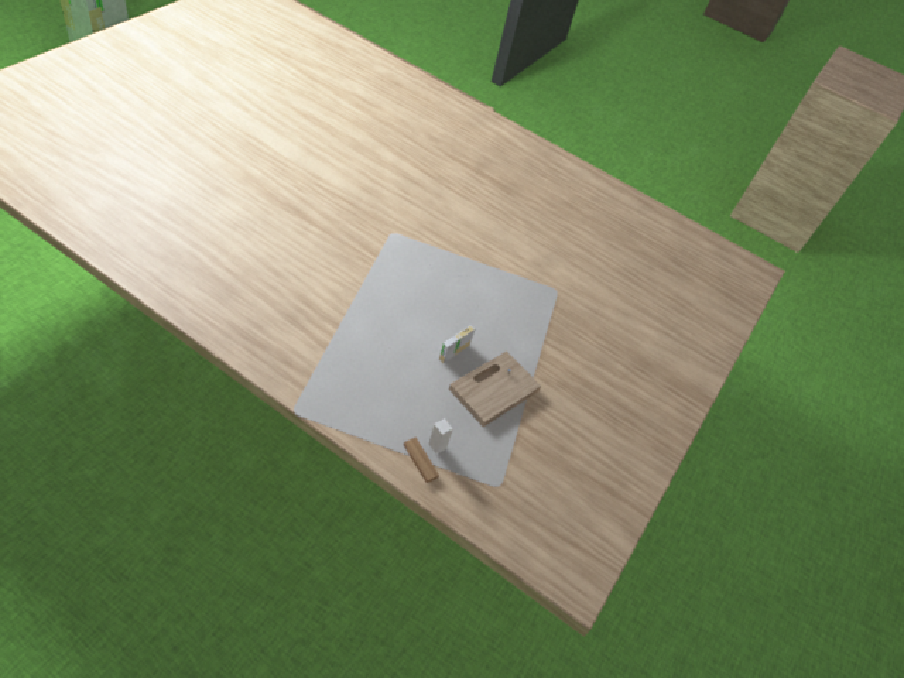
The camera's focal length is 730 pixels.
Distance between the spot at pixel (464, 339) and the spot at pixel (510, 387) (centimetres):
10.7
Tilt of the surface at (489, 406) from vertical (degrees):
90
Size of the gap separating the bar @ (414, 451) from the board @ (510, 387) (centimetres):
10.0
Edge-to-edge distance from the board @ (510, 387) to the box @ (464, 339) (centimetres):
4.3
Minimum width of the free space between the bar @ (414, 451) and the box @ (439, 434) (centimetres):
1.4
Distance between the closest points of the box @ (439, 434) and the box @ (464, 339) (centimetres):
14.0
